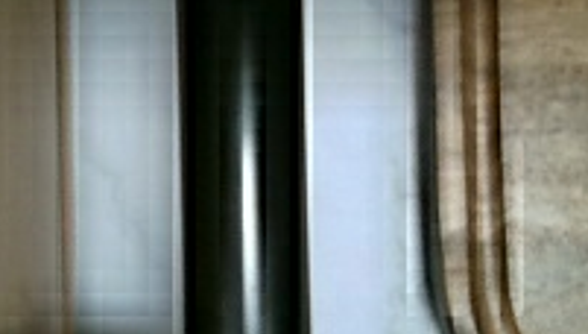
(1) Report the depth value at the spot at pixel (566, 183). (Unit: inches)
Solution: 8.5 inches
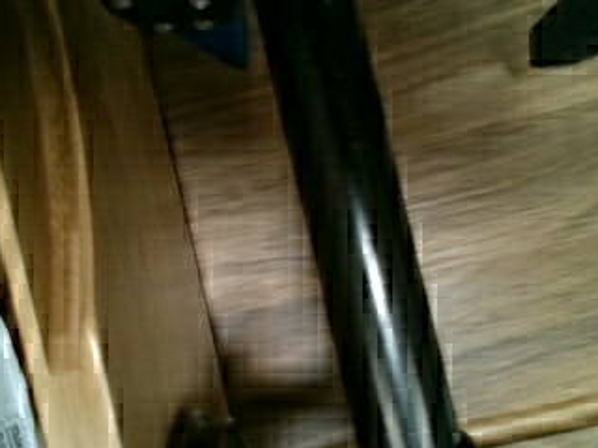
(2) Report the depth value at the spot at pixel (469, 168). (Unit: inches)
Solution: 7.4 inches
